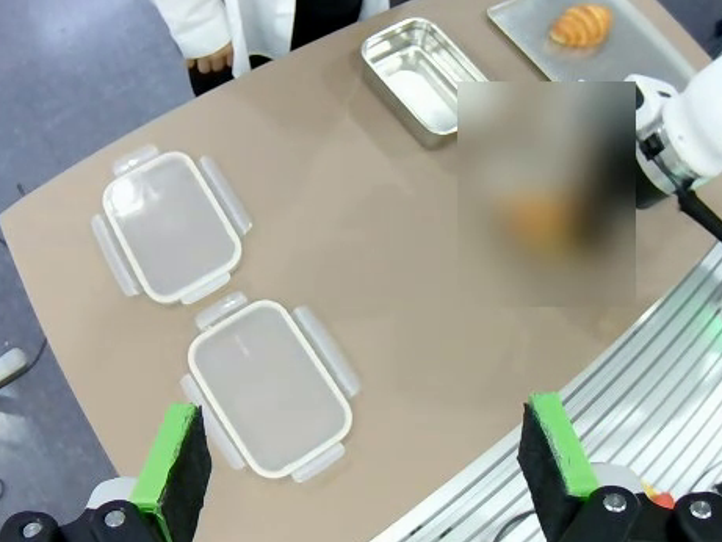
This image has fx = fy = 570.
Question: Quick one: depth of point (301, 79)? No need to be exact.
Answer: 77 cm.

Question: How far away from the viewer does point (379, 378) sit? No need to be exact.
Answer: 65 cm.

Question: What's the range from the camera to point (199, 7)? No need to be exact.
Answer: 69 cm.

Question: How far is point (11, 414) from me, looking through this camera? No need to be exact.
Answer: 140 cm.

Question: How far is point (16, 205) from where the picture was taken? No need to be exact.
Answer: 67 cm.

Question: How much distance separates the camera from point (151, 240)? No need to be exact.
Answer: 67 cm.

